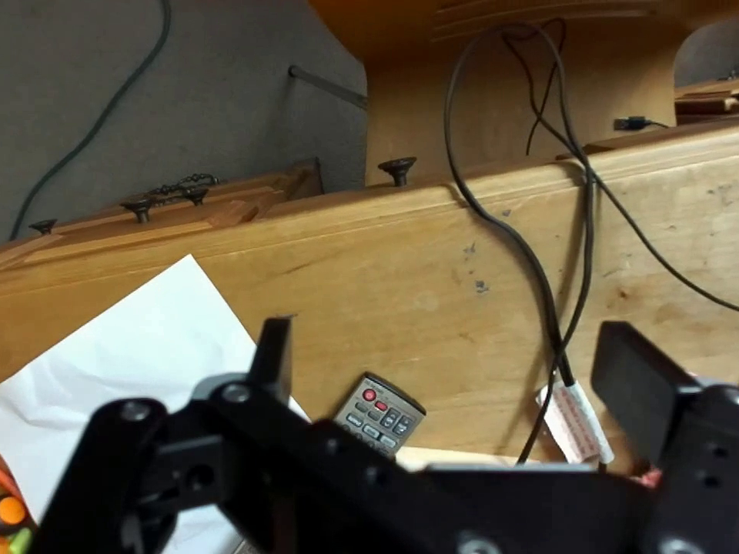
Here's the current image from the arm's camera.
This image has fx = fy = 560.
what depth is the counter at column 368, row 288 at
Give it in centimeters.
37.5 cm
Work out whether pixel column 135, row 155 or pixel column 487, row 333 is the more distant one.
pixel column 135, row 155
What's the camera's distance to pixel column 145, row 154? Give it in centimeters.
106.0 cm
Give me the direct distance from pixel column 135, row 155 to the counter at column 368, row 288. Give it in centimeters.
85.5 cm
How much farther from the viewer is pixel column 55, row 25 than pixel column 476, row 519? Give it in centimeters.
92.5 cm
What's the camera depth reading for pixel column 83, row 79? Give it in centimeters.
102.5 cm
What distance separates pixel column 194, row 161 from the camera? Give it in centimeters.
106.4 cm
